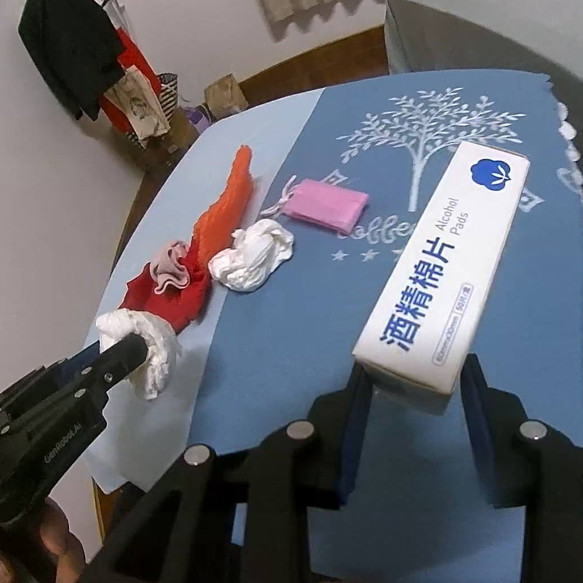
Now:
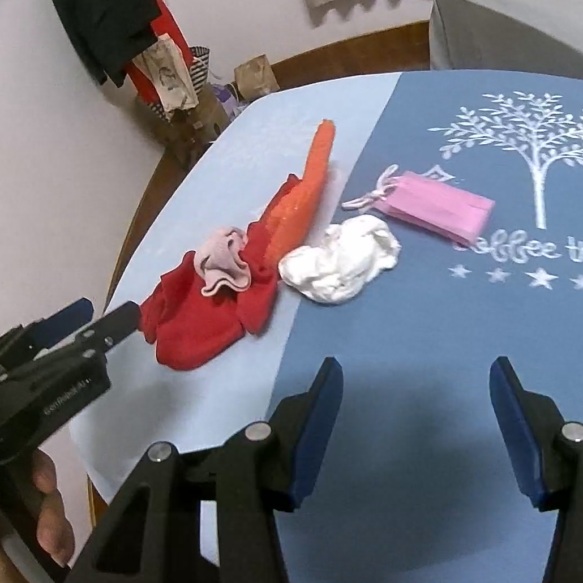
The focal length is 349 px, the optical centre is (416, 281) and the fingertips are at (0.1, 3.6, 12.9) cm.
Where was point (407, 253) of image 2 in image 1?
[302, 245]
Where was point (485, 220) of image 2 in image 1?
[359, 211]
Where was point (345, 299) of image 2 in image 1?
[254, 286]
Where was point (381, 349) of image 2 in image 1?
[278, 323]
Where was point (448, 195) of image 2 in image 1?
[333, 195]
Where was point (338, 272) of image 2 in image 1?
[245, 266]
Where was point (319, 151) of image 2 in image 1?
[237, 172]
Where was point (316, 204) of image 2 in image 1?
[238, 214]
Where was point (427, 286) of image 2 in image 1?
[314, 270]
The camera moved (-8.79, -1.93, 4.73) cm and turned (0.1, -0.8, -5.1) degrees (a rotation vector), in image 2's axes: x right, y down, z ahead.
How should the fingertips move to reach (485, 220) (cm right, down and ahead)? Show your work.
In image 1: (359, 211)
Lens distortion: small
Corrected for the turn = (359, 211) rotated by (-0.1, 0.8, 5.1) degrees = (370, 207)
Parallax in x = 370 - 485 = -115 px
Pixels from centre = 370 - 416 = -46 px
Depth = (focal length * move right - pixels from centre * move ahead) / parallax = (349 * (-8.79) - (-46) * 4.73) / (-115) = (-3067.71 - (-217.58)) / (-115) = -2850.13 / (-115) = 24.8 cm
Right of the camera ≈ 5.0 cm
Down from the camera ≈ -4.5 cm
Offset = (right, down, depth) - fingertips = (5.0, -4.5, 24.8) - (0.1, 3.6, 12.9) = (4.9, -8.1, 11.9) cm
Between the fingers? no
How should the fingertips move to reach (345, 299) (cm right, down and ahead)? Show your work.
In image 1: (254, 286)
Lens distortion: too large to triangulate
Depth ≈ 23.2 cm
Right of the camera = (x - centre x) * depth / focal length = (345 - 416) * 23.2 / 349 = -4.7 cm
Down from the camera = (y - centre y) * depth / focal length = (299 - 281) * 23.2 / 349 = 1.2 cm
Offset = (right, down, depth) - fingertips = (-4.7, 1.2, 23.2) - (0.1, 3.6, 12.9) = (-4.8, -2.4, 10.3) cm
Between the fingers? no
